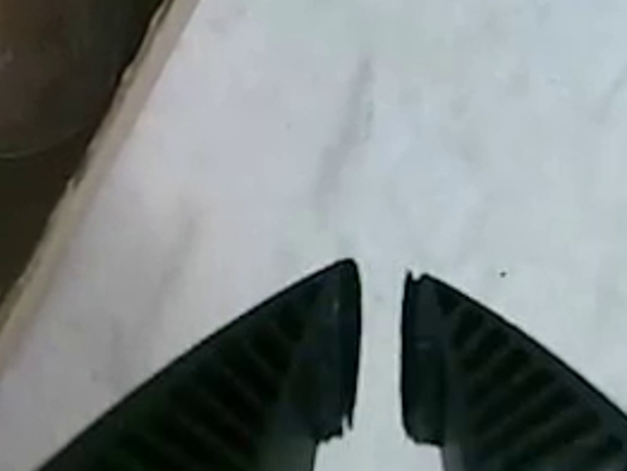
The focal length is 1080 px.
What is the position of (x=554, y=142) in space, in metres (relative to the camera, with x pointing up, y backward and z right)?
(0.019, -0.221, 0.050)

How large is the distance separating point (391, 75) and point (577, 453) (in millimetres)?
129

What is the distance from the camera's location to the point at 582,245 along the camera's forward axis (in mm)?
212

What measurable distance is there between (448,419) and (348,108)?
0.11 metres

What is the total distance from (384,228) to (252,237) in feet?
0.08

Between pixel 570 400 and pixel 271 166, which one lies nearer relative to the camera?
pixel 570 400

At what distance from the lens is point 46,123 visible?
18.8 cm

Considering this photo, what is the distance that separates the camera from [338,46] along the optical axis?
0.713 feet

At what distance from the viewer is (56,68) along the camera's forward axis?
0.626ft

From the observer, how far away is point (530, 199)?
21.3 cm

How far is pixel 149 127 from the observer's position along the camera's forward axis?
199mm

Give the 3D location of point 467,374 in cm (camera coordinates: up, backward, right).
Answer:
(-1.5, -11.4, 1.6)

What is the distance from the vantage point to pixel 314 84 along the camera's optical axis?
0.21 meters

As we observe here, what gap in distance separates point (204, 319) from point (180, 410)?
7.7 centimetres

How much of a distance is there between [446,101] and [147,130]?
0.06 m

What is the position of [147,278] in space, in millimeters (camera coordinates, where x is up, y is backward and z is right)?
(-7, -187, -28)

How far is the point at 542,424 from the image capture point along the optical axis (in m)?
0.10

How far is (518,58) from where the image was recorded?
0.23 meters
